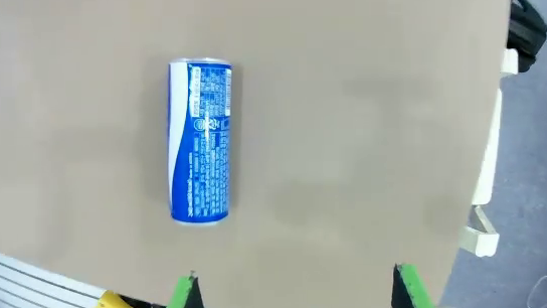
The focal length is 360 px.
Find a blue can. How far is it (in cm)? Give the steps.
Pixel: (198, 81)
Edge pixels: (197, 224), (200, 58)
Apparent size = sqrt((200 - 197)^2 + (224 - 58)^2) = 166 px
Physical size: about 13.0 cm
Depth = focal length * physical size / apparent size = 360 * 13.0 / 166 = 28.2 cm
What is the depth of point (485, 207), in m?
1.310
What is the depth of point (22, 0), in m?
0.275
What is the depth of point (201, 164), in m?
0.274
